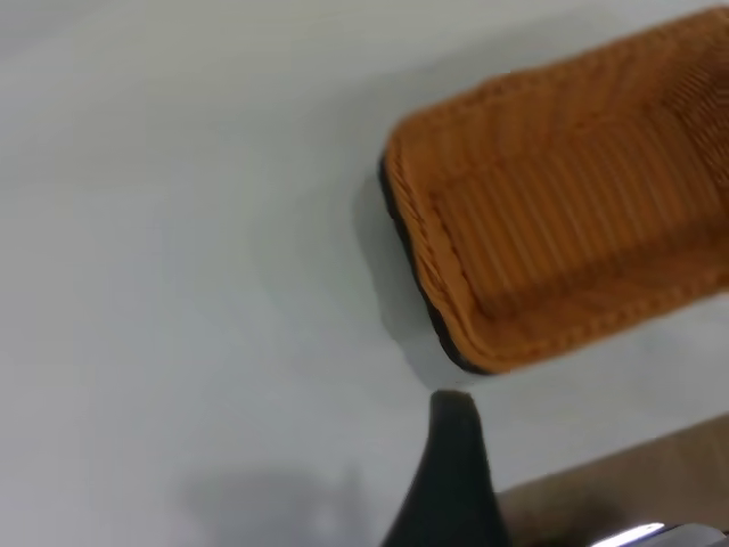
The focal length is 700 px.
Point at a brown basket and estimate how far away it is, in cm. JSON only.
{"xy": [560, 190], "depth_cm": 58.1}
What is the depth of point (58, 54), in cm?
62.7
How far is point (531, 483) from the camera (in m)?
0.587
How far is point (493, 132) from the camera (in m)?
0.558
